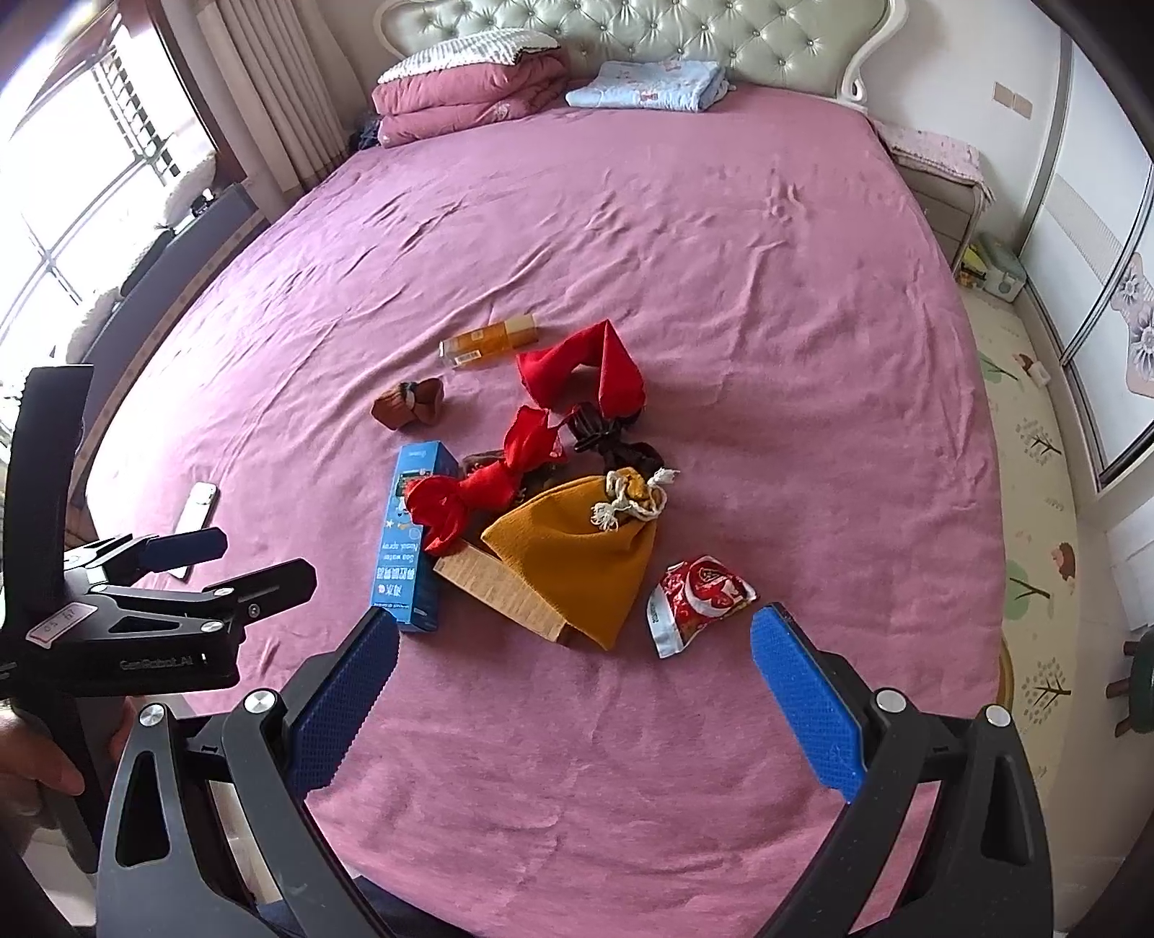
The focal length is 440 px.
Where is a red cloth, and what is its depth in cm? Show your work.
Position in the image: (438, 503)
Edges: (421, 525), (547, 426)
Apparent size = √((547 - 421)² + (525 - 426)²) = 160 px
Actual size ≈ 13.9 cm
Distance from the camera = focal length · actual size / apparent size = 440 · 13.9 / 160 = 38.2 cm
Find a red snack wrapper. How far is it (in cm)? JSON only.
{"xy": [694, 594], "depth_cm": 31.5}
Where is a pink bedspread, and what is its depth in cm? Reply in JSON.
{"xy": [523, 786], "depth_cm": 29.4}
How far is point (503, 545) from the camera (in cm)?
31.2
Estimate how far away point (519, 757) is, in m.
0.308
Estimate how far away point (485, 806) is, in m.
0.289
